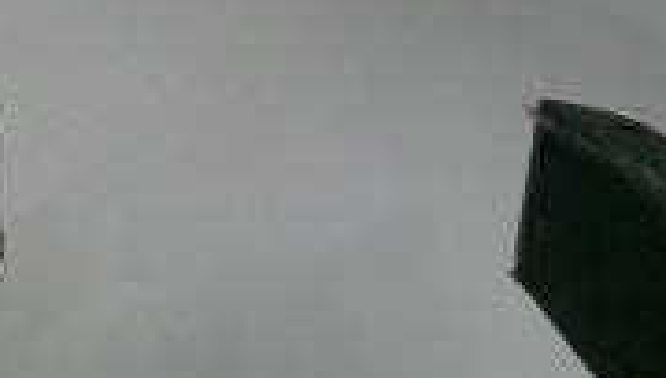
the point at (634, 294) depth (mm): 87
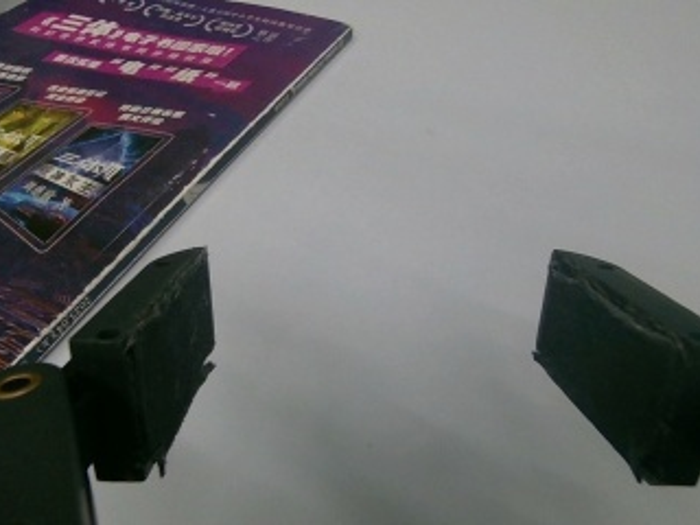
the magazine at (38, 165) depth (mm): 182
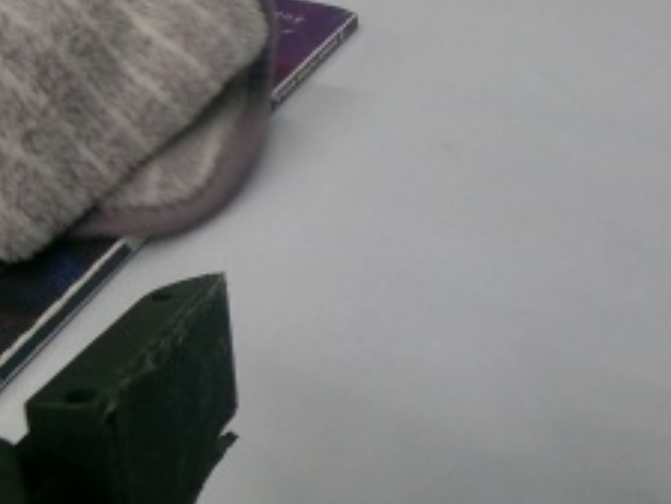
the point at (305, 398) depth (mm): 154
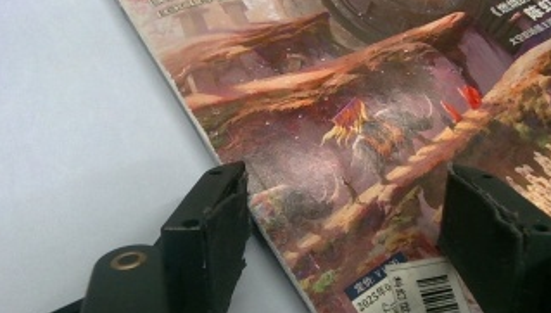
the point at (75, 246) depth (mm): 104
